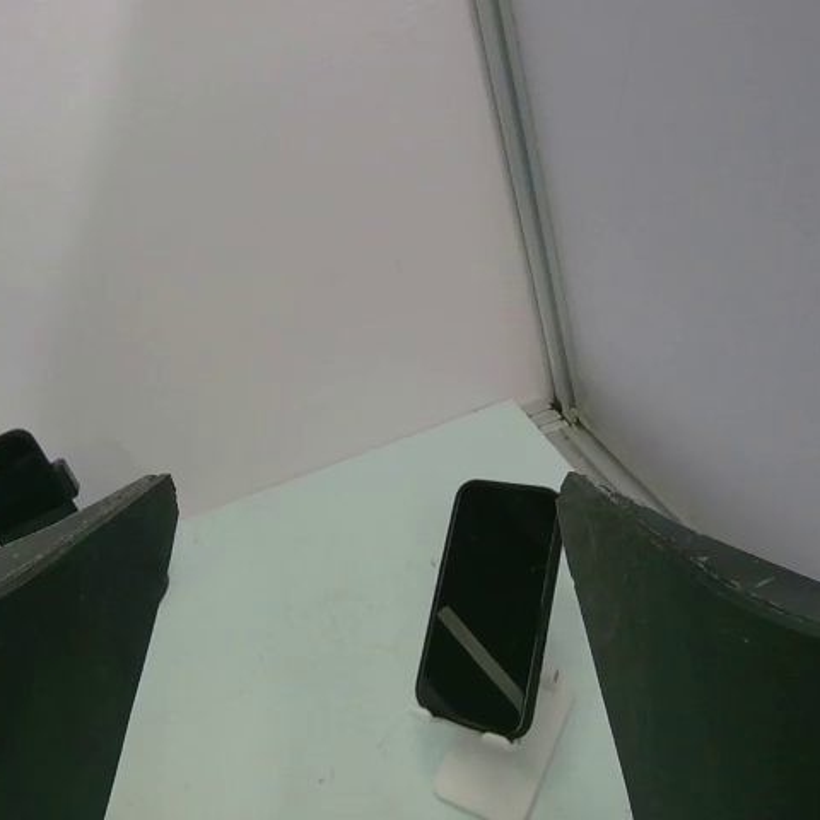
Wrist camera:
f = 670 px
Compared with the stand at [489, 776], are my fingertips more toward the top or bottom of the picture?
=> top
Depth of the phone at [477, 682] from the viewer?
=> approximately 0.400 meters
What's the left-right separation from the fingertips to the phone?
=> right by 0.066 meters
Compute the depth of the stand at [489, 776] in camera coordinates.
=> approximately 0.444 meters
